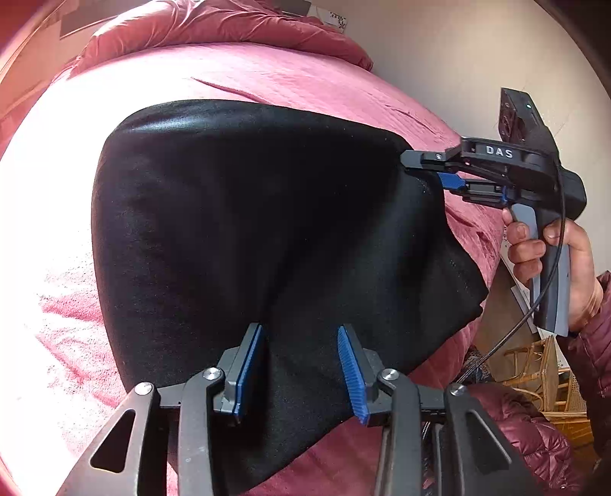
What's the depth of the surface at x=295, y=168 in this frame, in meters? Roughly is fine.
0.15

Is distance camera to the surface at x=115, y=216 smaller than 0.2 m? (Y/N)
Y.

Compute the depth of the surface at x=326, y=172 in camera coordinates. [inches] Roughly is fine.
6

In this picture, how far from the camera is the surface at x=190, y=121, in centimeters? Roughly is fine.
12

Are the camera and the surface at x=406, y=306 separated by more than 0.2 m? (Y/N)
N.

